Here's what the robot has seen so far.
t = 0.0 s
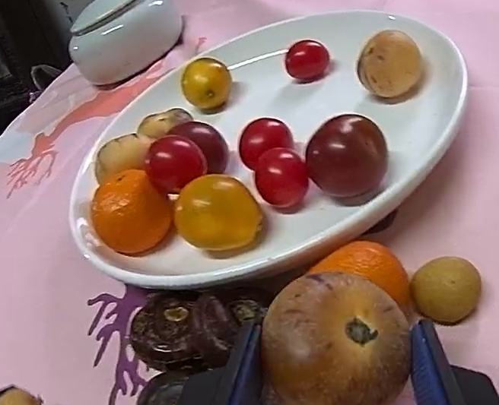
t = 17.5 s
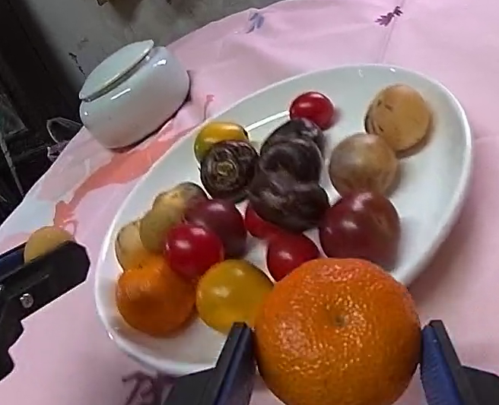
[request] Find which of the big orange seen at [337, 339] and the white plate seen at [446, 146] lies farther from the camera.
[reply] The white plate.
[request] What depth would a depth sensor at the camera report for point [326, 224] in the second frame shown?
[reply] About 0.222 m.
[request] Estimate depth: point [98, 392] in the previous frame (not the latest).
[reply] About 0.218 m.
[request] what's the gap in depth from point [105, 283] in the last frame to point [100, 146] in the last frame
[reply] About 0.286 m.
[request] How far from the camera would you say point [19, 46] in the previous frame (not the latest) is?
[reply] About 1.351 m.
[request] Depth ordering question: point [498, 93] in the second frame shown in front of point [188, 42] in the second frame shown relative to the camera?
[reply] Yes.
